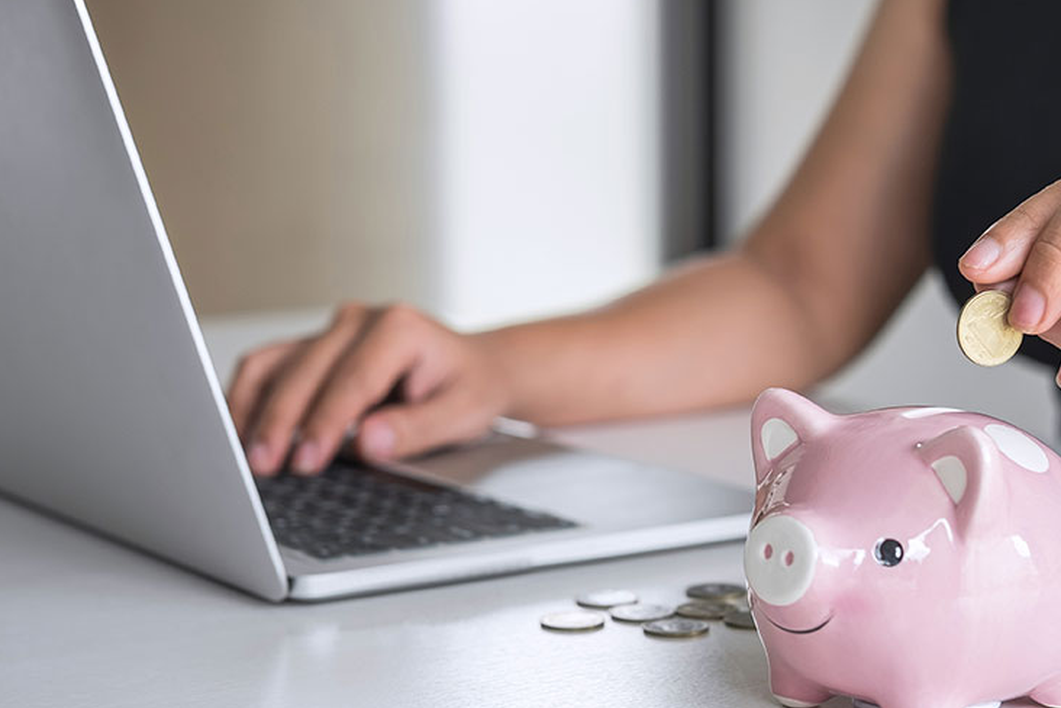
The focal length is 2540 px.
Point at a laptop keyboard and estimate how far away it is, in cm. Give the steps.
Pixel: (384, 515)
Endpoints: (264, 508), (576, 525)
Size in the image = sqrt((576 - 264)^2 + (525 - 508)^2) = 312 px
Actual size: about 11.8 cm
Depth = focal length * actual size / size in the image = 2540 * 11.8 / 312 = 96.1 cm
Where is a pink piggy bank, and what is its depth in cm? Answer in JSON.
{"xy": [919, 563], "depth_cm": 71.2}
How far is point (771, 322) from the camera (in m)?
1.380
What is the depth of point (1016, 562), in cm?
71.6
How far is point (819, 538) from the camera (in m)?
0.712
